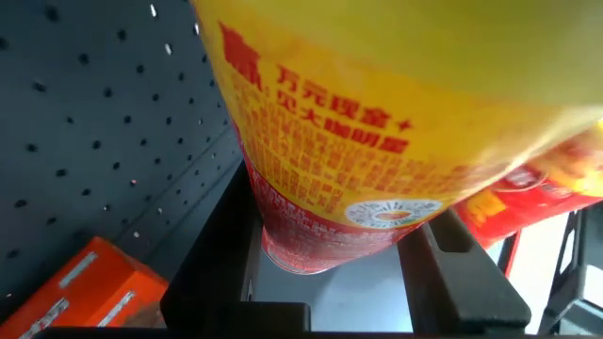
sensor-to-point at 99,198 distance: 21 centimeters
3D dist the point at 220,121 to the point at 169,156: 6 centimeters
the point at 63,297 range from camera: 18 centimeters
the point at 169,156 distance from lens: 25 centimeters
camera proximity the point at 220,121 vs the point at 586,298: the point at 220,121
